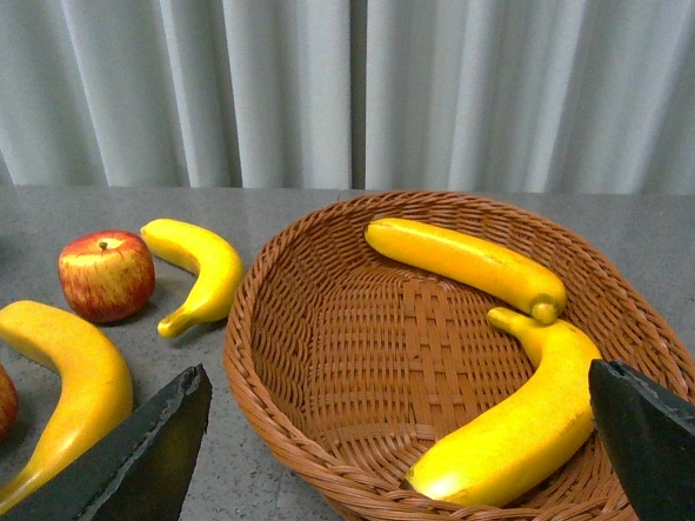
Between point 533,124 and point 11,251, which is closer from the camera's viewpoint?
point 11,251

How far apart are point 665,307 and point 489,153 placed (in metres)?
0.322

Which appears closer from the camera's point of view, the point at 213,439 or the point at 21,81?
the point at 213,439

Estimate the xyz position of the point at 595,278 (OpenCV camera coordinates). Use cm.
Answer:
(17.3, 1.2, 32.4)

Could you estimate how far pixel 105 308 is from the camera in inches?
14.10

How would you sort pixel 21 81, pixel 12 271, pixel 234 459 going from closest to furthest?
pixel 234 459 < pixel 12 271 < pixel 21 81

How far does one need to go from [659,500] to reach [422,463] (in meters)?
0.144

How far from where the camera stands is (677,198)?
2.037ft

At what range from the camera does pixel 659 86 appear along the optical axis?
22.41 inches

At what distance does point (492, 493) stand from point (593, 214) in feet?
1.553

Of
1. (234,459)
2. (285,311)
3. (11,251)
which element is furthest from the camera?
(11,251)

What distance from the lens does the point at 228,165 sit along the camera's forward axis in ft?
2.206

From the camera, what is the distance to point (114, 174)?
647 mm

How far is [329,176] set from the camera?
0.653 meters

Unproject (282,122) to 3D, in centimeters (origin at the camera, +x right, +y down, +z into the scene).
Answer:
(-8.7, -18.6, 63.8)

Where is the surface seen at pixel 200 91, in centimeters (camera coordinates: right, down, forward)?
(-18.9, -21.8, 60.5)

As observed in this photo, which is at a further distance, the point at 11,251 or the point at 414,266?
the point at 11,251

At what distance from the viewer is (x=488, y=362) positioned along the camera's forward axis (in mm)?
318

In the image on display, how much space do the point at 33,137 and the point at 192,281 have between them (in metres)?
0.395

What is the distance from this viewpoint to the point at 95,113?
0.595 meters

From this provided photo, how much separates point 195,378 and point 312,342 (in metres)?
0.246

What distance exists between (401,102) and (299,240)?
1.016 feet

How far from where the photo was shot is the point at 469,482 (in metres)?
0.200
